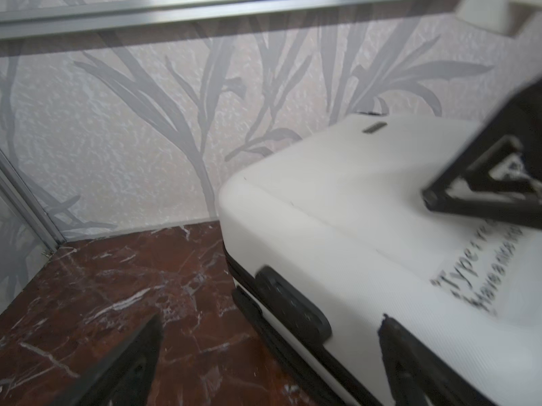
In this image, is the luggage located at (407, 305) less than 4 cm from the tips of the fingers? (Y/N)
N.
